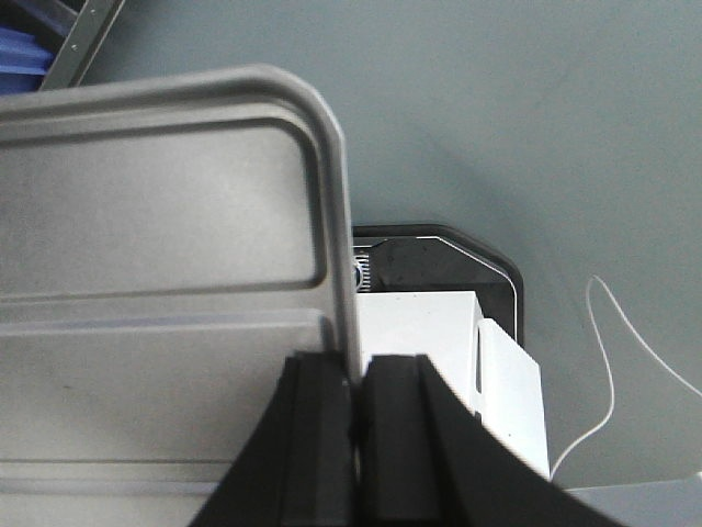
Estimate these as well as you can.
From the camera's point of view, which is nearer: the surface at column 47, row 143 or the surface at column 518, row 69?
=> surface at column 47, row 143
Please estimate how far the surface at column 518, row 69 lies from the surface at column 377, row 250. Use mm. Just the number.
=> 393
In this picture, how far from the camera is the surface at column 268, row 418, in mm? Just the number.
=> 93
